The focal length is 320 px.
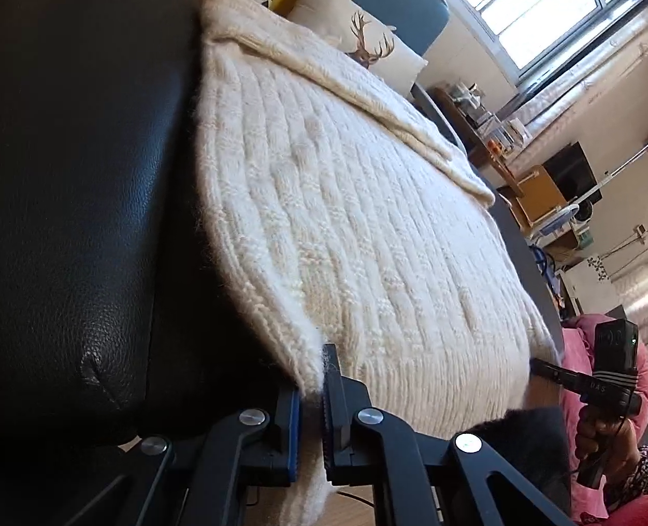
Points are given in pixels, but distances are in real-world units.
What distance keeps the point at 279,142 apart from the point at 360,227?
0.070 meters

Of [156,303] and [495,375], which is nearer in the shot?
[156,303]

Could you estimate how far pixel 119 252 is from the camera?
0.357 ft

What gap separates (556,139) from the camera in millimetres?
1507

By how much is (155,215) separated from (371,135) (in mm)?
229

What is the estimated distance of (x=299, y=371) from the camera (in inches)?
4.00

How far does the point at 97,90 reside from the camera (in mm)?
136

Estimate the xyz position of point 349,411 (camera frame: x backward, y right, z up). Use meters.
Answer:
(-0.087, 0.008, -0.044)

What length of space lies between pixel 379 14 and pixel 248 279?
113.4 cm

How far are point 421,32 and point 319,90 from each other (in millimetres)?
1029

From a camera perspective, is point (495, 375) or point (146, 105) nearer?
point (146, 105)

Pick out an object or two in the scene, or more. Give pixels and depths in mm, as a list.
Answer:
- cream knit sweater [363,218]: 194 mm
- black padded seat [42,197]: 93 mm

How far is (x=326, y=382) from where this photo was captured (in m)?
0.100

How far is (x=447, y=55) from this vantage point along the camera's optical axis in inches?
50.17

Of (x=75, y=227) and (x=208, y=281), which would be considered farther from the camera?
(x=208, y=281)

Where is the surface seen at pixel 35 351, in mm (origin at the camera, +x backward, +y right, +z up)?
(-69, -93, -28)

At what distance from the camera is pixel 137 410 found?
92mm

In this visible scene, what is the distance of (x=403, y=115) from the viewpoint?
1.280 feet
